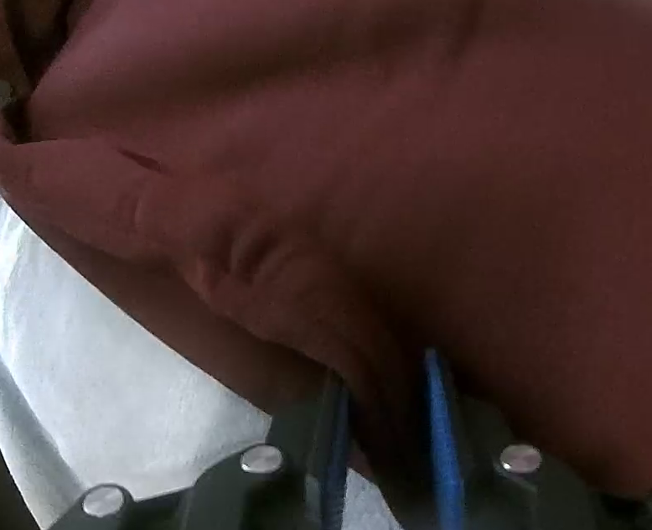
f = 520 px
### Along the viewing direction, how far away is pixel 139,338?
Approximately 22.4cm.

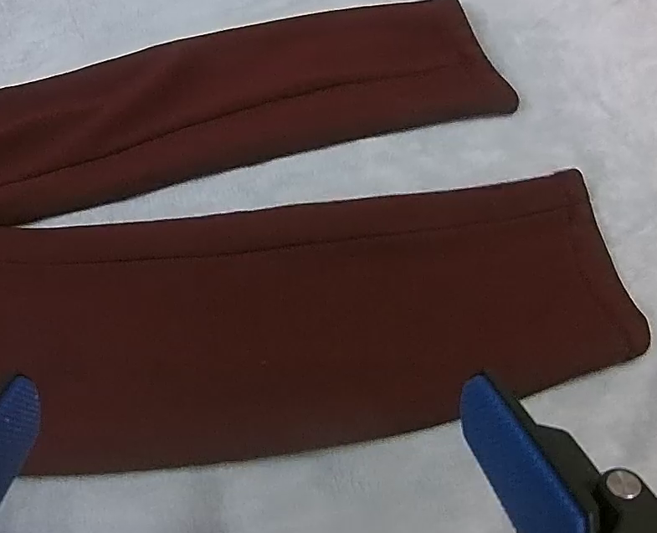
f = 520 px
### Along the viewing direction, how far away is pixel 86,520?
Approximately 22.2cm.

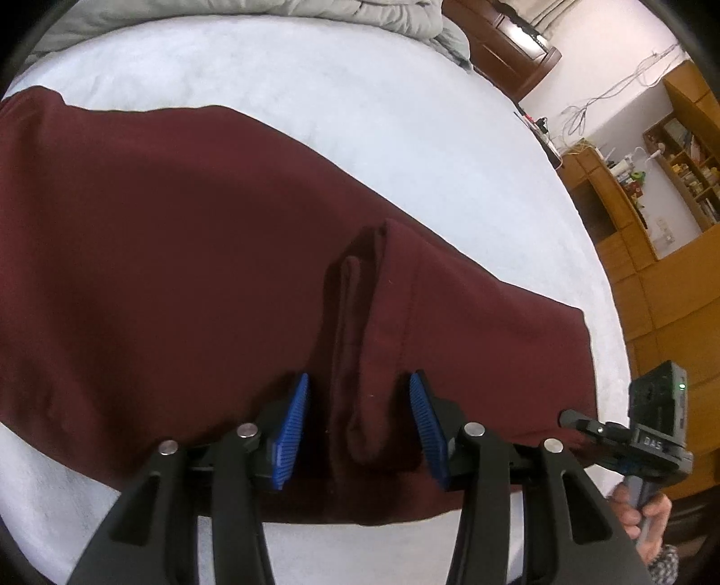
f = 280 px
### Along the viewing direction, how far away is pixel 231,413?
Approximately 9.9cm.

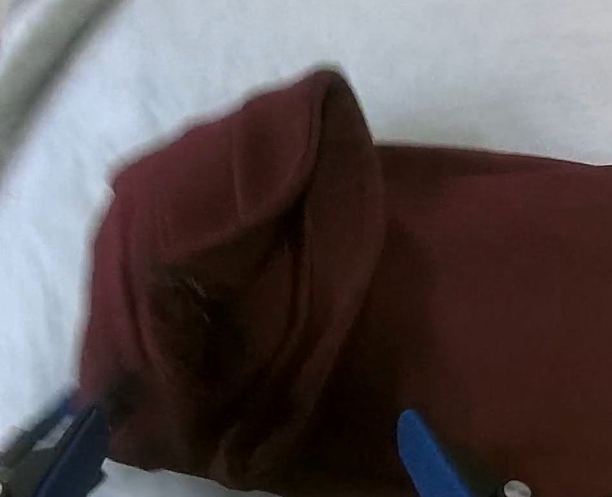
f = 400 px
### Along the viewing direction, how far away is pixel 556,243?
Approximately 16.3cm.

